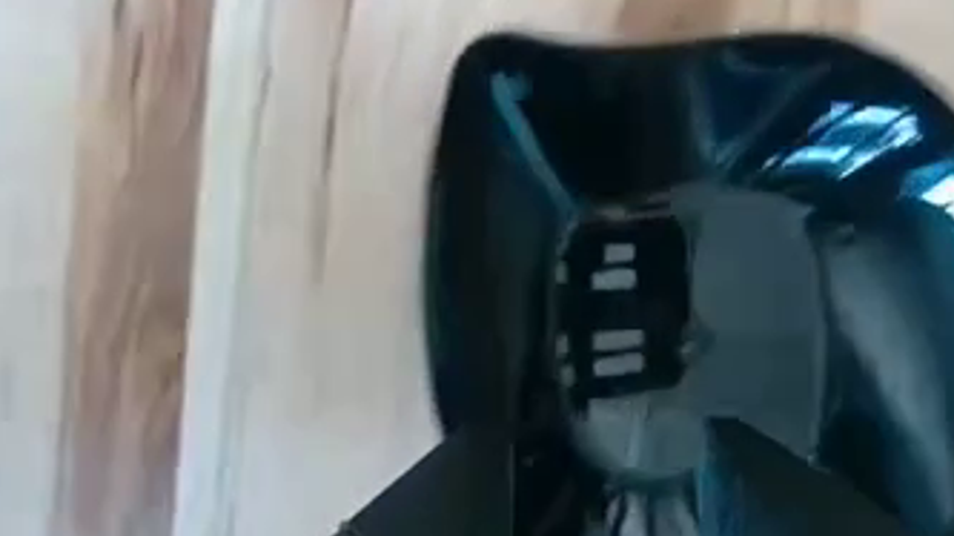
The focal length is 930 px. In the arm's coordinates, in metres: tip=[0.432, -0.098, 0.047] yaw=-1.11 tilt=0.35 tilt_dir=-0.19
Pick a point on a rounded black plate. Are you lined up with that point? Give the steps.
Rounded black plate: at (766, 325)
Spot straight below the gripper: (611, 453)
Offset right in the image: about 0.020 m
Offset up in the image: about 0.015 m
Image right, in the arm's axes = (cos(yaw), sin(yaw)) = (cos(-1.11), sin(-1.11)) = (0.445, -0.896)
Image up, in the arm's axes = (-sin(yaw), cos(yaw)) = (0.896, 0.445)
Move = offset right * image right + offset up * image up = 0.020 * (0.445, -0.896) + 0.015 * (0.896, 0.445) = (0.022, -0.011) m
Target = tip + move = (0.432, -0.098) + (0.022, -0.011) = (0.454, -0.109) m
Distance to move = sqrt(0.022^2 + (-0.011)^2) = 0.025 m
Lined up (within 0.02 m)? 0.025 >= 0.02, so no
